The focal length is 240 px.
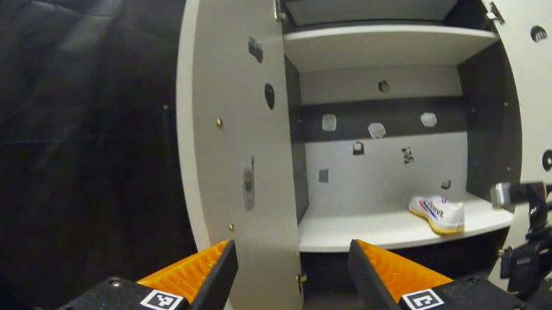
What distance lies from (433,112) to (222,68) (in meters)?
0.600

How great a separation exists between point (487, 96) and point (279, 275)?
62.7 centimetres

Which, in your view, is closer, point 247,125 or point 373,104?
point 247,125

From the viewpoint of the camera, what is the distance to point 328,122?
60.5 centimetres

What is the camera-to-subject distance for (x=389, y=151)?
577mm

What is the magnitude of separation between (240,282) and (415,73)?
0.677 meters

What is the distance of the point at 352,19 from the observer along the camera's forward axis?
553 mm

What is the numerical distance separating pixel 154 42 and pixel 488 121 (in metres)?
1.104

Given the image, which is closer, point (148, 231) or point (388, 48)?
point (388, 48)

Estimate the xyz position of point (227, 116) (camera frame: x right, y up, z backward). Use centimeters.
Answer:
(-4.3, 3.8, -19.8)

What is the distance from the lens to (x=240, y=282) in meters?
0.189

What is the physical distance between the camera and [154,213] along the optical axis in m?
0.682

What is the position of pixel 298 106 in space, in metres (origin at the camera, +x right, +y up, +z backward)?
(0.057, 0.141, -0.573)

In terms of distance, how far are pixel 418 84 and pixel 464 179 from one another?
0.356 meters

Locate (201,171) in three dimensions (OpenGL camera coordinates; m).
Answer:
(-0.053, -0.014, -0.158)

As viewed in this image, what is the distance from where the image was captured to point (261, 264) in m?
0.246

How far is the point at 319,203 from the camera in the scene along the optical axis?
637 mm

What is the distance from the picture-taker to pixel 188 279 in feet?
0.317

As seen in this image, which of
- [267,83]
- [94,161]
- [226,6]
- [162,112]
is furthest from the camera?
[162,112]

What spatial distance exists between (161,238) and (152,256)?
85mm

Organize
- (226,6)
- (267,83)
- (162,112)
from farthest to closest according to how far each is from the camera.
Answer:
(162,112) > (267,83) > (226,6)

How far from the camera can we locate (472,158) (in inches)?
19.02

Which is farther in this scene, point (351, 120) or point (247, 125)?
point (351, 120)
